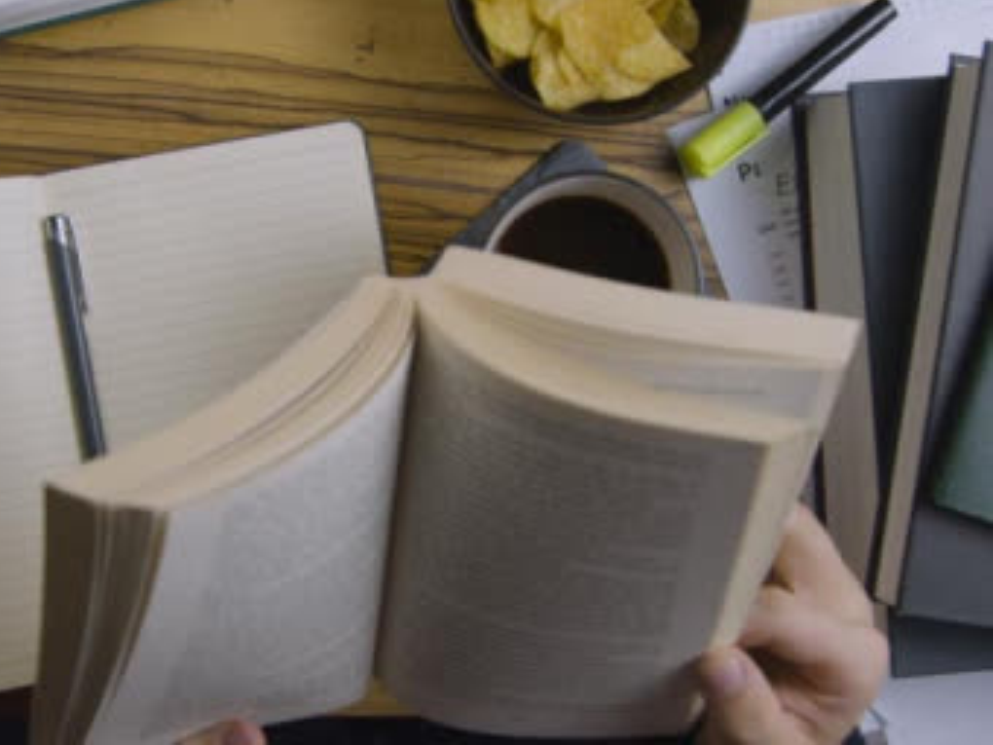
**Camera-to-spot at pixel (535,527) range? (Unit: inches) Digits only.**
23.0

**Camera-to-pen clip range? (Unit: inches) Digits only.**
28.0

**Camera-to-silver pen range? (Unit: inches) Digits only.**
27.9

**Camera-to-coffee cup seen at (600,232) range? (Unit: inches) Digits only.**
26.8

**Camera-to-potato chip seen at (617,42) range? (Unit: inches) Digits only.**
26.9

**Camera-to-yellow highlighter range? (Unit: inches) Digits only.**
28.4

